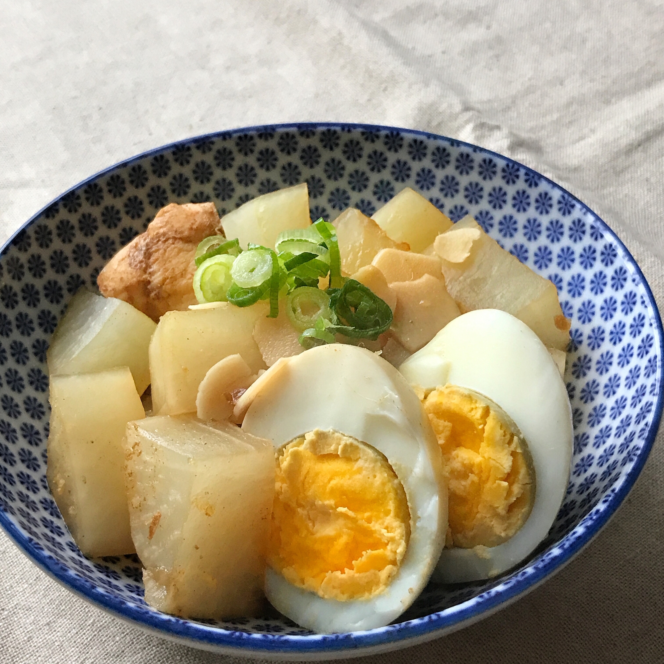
[request] Okay, and how long is the boiled egg half at (348, 487)?
A) 2.1 in
B) 4.4 in
[reply] A
[request] Okay, and how long is the egg white at (379, 425)?
A) 2.1 in
B) 3.4 in
[reply] A
[request] Okay, and how long is the pale vegetable slice at (199, 513)?
A) 1.5 in
B) 2.9 in
[reply] A
[request] What is the distance between the camera and the sliced green onion at (333, 251)?
A) 12.7 in
B) 8.8 in
[reply] B
